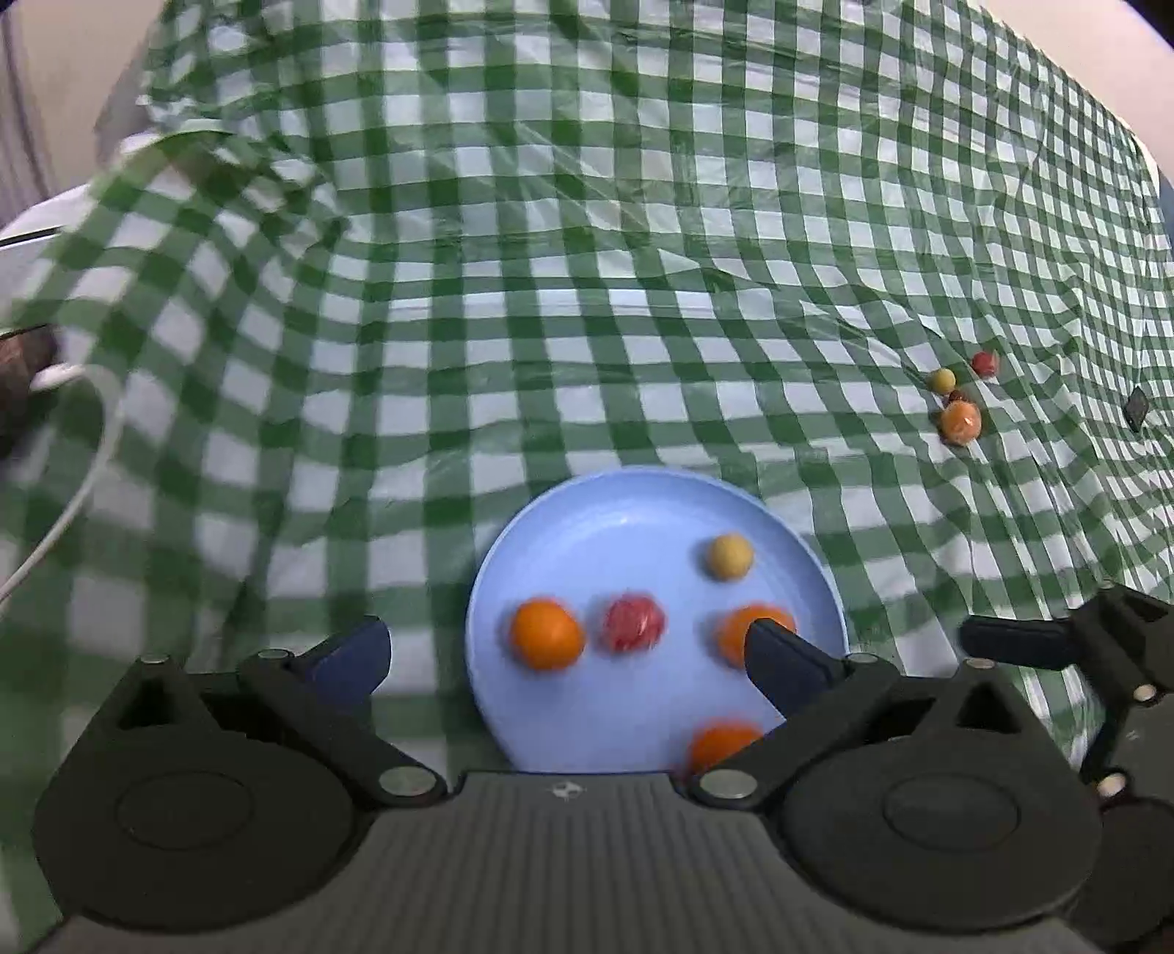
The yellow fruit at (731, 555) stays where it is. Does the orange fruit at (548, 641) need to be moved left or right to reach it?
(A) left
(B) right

(B)

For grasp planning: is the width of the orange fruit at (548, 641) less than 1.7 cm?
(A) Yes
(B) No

(B)

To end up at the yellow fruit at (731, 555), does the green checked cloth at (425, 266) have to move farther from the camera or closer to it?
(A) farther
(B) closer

(B)

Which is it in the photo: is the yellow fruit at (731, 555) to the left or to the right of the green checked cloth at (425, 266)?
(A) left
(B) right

(B)

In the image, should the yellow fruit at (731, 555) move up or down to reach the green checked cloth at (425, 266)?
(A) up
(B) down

(A)

